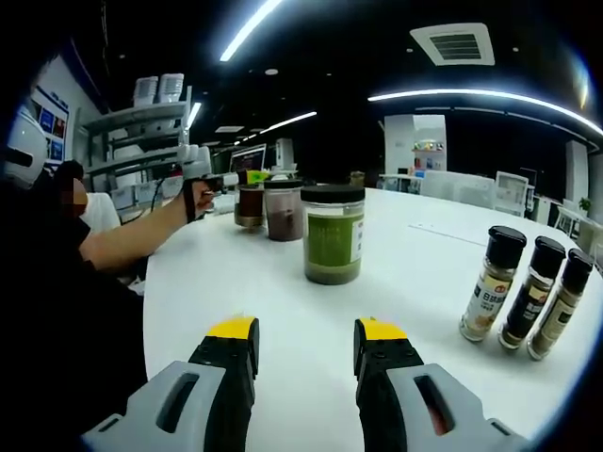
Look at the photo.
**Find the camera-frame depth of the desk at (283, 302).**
22.1 cm.

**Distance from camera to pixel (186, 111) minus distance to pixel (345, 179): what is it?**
-388.7 cm.

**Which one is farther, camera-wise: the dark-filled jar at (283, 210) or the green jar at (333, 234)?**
The dark-filled jar.

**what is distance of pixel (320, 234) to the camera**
23.4 cm.

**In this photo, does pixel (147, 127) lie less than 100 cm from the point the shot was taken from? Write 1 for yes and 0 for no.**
0

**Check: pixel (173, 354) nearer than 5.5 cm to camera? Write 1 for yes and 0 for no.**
0

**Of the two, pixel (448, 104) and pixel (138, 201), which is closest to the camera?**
Pixel (138, 201).

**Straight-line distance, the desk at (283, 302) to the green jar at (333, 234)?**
9.9 cm.

